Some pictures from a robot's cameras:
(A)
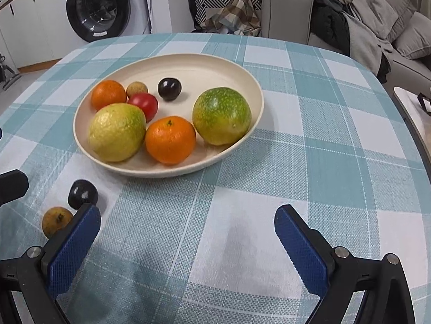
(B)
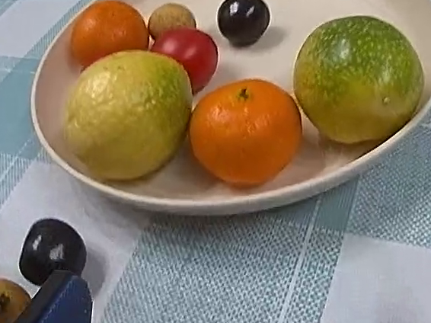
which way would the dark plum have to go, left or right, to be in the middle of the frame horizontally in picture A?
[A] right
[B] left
[A]
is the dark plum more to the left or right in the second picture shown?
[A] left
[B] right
[A]
